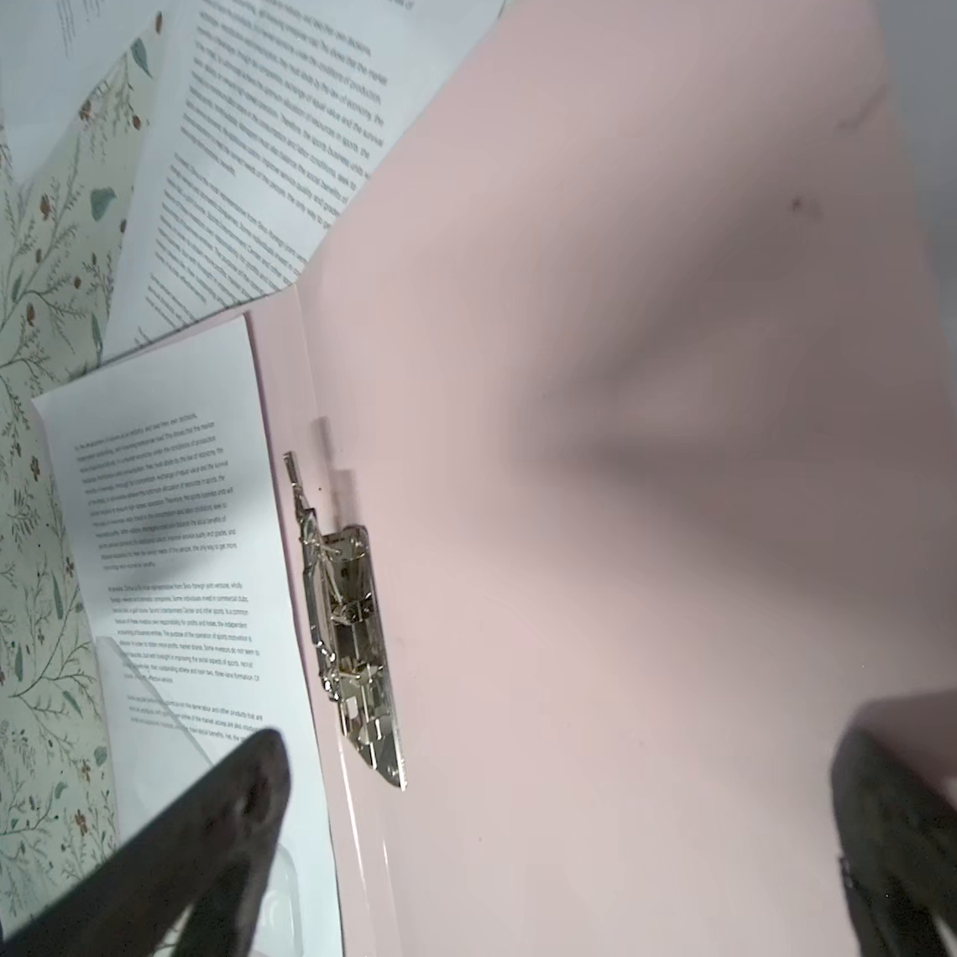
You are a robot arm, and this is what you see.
What's the forward offset of the sheet at pixel (319, 45) from the fingertips along the tool axis (mm)? Say it as you would aloud.
two hundred seventeen millimetres
how far sideways is the sheet at pixel (319, 45) from the tool tip
Measure in mm. Say it as you would aloud.
ninety-seven millimetres to the left
How far should the hand move laterally to line up with the metal clip (mm)? Say it as you would aloud.
ninety-four millimetres to the left
In 3D, how far are the fingertips from the pink folder (mm)? Say it as you would aloud.
one hundred fourteen millimetres
Should the gripper go up or down in the onboard camera view so it's aimed squarely at the sheet at pixel (319, 45)?
up
If I'm looking through this camera, how far away is the metal clip (mm)? Say it as you would aloud.
two hundred forty-seven millimetres
